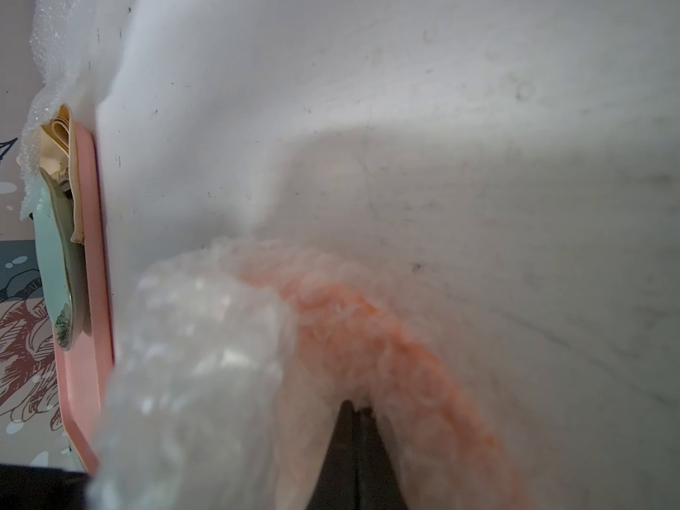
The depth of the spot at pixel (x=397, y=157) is 0.085 m.
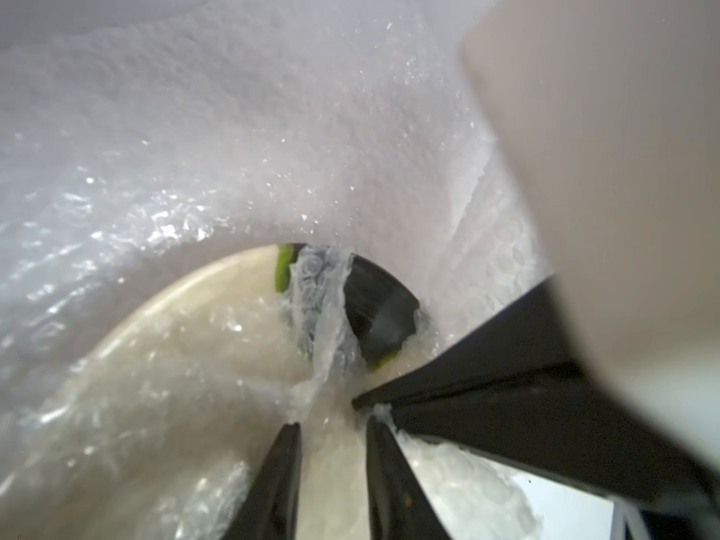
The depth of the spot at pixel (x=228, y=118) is 0.104 m.
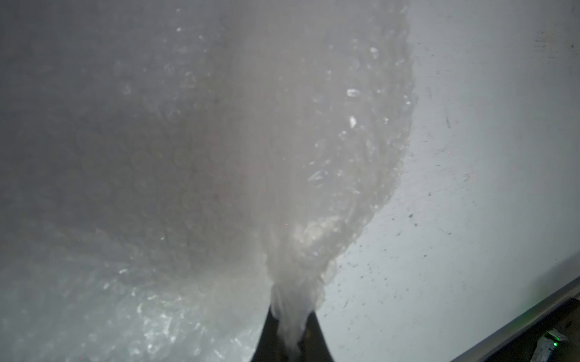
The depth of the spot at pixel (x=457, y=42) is 0.163 m.
